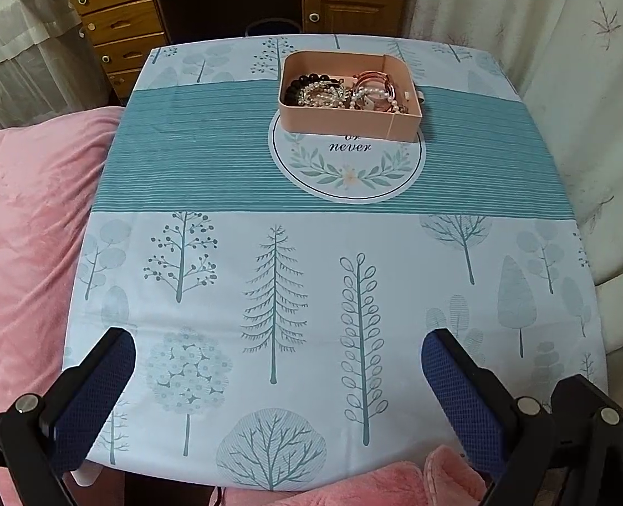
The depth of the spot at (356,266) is 352 millimetres.
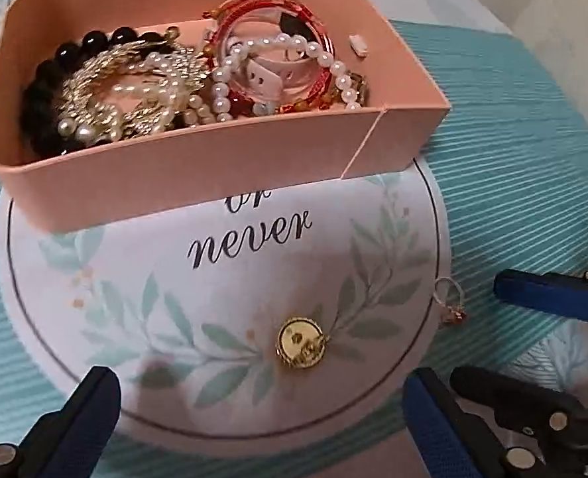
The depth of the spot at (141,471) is 114 millimetres.
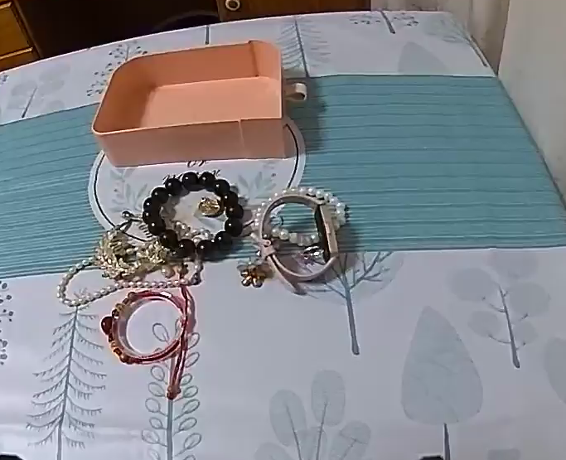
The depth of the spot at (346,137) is 474 millimetres.
